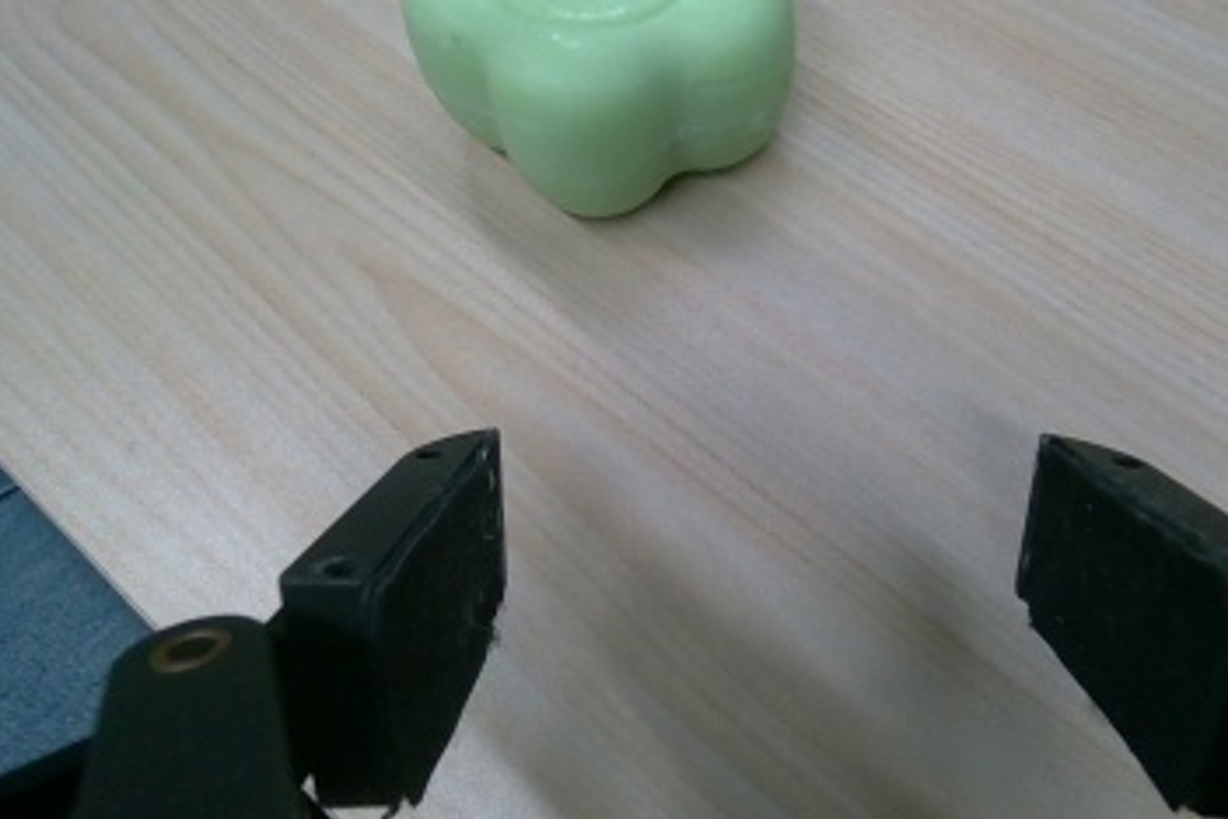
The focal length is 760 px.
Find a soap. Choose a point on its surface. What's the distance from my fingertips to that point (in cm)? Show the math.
Where the fingertips would meet: pixel (748, 463), depth: about 11.2 cm
Soap: pixel (603, 89), depth: about 11.2 cm
Forward = object depth - fingertip depth = 11.2 - 11.2 = 0.0 cm
Right of the fingertips: about -2.1 cm
Down from the fingertips: about -5.5 cm
Distance = sqrt(forward^2 + right^2 + down^2) = sqrt(0.0^2 + (-2.1)^2 + (-5.5)^2) = 5.9 cm
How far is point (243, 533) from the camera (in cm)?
12.8
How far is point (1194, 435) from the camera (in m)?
0.13
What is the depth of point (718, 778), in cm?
11.4
